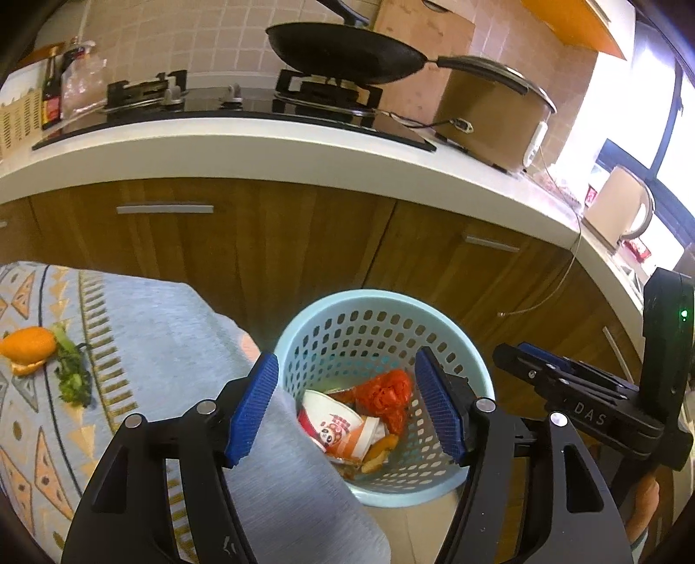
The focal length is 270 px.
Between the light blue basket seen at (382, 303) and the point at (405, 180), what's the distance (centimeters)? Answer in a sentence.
It comes to 16.6 cm.

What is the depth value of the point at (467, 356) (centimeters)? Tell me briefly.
About 32.5 cm from the camera.

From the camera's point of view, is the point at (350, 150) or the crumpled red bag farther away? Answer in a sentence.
The more distant is the crumpled red bag.

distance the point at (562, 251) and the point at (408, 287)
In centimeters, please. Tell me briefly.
Around 37.6 cm, point to point.

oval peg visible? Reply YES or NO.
NO

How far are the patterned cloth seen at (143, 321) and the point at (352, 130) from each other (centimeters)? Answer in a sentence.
It's about 32.7 cm.

